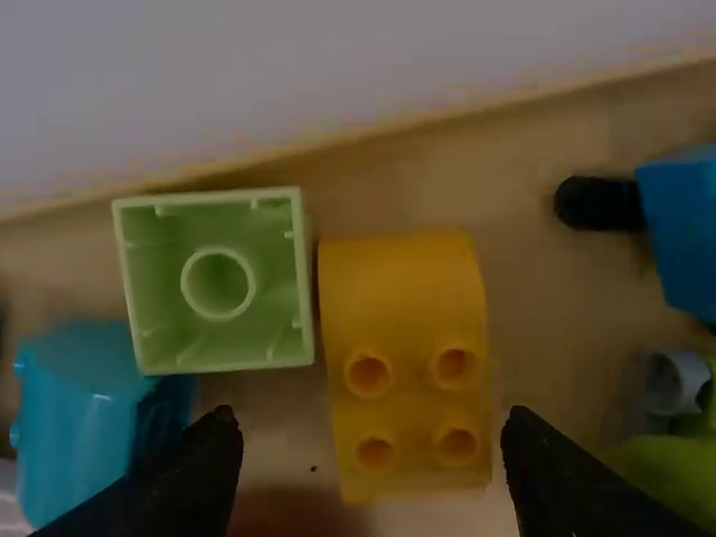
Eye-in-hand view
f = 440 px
- Would a robot that believes the green block at (x=215, y=267) is further right than the curved yellow block at (x=404, y=324) in this view be mistaken?
- Yes.
- When the curved yellow block at (x=404, y=324) and the blue block at (x=95, y=418) are slid together sideways, which edge of the blue block at (x=95, y=418) makes contact, right or left?
- Right.
- Rotate the picture so its left edge becomes the top. Is the green block at (x=215, y=267) now below or above the blue block at (x=95, y=418)?
- Below.
